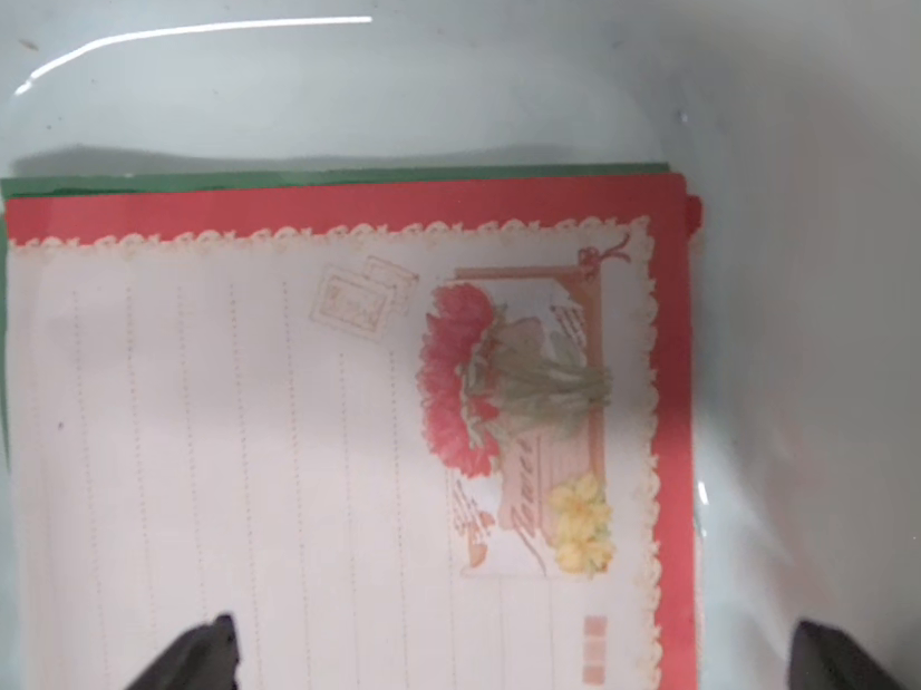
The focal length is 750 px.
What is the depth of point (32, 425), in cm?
13.5
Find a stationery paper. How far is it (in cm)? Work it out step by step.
Location: (348, 397)
Edges: (20, 561), (693, 548)
Span in pixels = sqrt((693 - 20)**2 + (561 - 548)**2) = 673 px
Actual span ~ 12.4 cm
Distance = focal length * actual span / span in pixels = 750 * 12.4 / 673 = 13.8 cm
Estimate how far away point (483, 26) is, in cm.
13.0
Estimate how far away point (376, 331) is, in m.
0.133
